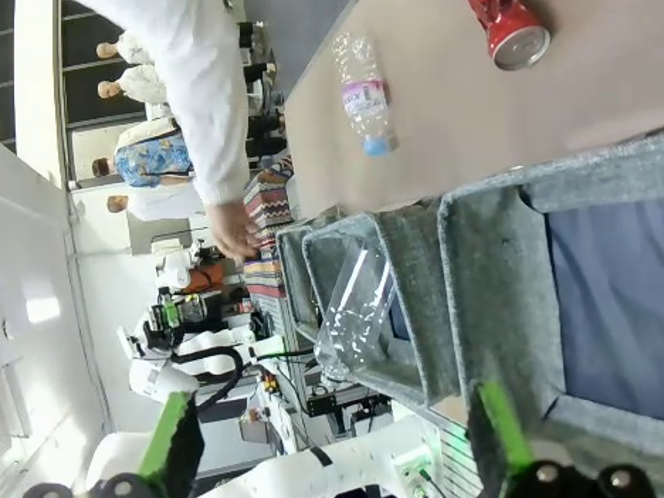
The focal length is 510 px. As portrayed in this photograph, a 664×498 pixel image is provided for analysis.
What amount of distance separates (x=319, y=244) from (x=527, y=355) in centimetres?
39.4

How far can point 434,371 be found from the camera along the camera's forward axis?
1.633 ft

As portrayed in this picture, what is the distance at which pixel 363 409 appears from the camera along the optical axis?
2.745 metres

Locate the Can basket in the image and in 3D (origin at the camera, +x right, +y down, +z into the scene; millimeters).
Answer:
(481,268), at (128, 17, 422)

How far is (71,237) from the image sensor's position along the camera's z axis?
5.904 metres

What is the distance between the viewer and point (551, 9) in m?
0.348

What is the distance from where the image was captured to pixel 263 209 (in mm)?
2292

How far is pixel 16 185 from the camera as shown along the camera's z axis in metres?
4.106

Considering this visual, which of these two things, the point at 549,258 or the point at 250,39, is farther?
the point at 250,39

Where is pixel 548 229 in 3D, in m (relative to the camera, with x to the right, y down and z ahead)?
(0.180, -0.017, 0.396)

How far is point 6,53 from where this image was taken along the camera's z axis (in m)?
5.014

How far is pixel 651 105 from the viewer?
28.3cm

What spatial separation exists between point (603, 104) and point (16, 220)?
4734 millimetres

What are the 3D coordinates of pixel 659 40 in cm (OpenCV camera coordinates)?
(21.2, -13.5, 26.1)

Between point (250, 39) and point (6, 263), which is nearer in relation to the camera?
point (6, 263)

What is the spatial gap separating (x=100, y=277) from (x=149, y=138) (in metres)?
2.501

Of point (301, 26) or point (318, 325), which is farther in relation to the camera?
point (301, 26)

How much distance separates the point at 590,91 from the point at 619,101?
29 mm
